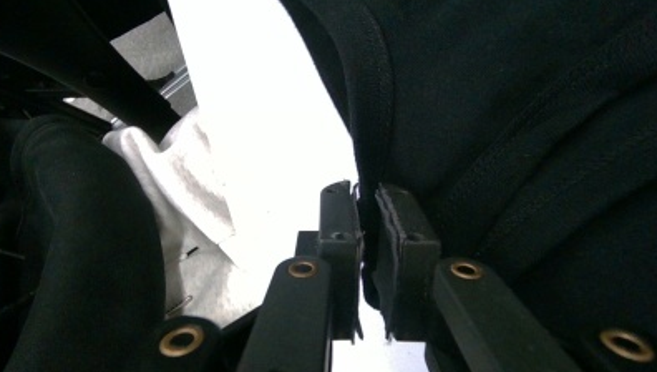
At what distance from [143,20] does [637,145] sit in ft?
4.62

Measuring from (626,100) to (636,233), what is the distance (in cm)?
3.3

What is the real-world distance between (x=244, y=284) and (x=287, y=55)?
0.15 meters

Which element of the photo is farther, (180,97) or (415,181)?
(180,97)

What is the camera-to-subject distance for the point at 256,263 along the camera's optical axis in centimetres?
16.1

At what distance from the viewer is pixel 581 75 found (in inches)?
3.61

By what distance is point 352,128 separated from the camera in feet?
0.41

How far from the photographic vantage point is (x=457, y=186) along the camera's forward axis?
9.7cm

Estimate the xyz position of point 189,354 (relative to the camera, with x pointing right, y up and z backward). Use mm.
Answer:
(-20, -24, -51)

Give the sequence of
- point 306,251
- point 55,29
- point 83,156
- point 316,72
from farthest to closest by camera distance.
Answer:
point 55,29 → point 83,156 → point 316,72 → point 306,251

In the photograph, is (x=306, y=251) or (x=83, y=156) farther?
(x=83, y=156)

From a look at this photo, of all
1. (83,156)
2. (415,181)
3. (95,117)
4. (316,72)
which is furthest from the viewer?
(95,117)

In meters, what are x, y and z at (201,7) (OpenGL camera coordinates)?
(-0.077, 0.109, -0.218)

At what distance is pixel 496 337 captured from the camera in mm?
52

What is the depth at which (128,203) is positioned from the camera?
23.2 cm

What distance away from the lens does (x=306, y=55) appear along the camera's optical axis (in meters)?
0.17

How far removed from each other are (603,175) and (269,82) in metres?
0.14

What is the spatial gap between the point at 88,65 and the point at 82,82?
0.02 metres

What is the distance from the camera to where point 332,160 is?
0.15 meters

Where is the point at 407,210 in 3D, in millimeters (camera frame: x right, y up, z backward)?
(19, -6, -89)

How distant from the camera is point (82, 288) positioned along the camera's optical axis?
0.605ft

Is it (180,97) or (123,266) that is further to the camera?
(180,97)
